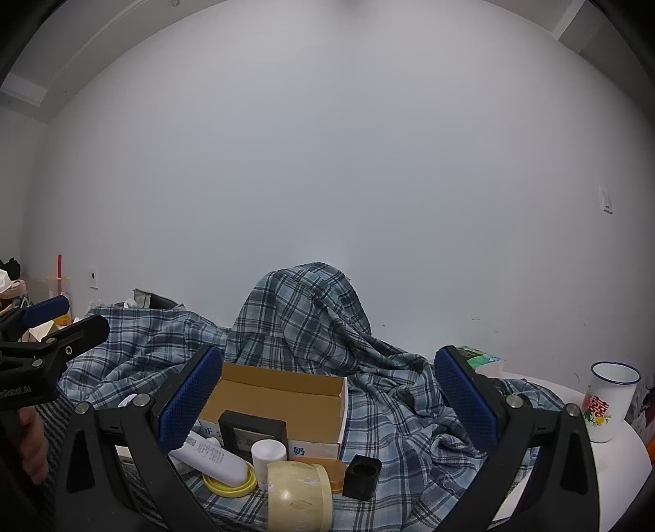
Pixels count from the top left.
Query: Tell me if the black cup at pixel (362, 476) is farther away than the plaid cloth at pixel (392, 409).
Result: No.
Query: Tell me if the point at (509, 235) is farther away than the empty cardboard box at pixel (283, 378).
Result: Yes.
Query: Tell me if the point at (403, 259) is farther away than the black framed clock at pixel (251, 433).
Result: Yes.
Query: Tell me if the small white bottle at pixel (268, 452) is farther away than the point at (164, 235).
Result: No.
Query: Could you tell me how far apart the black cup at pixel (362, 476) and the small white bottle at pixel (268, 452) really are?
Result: Roughly 8.9 cm.
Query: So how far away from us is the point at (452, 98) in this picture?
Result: The depth is 54.7 cm.
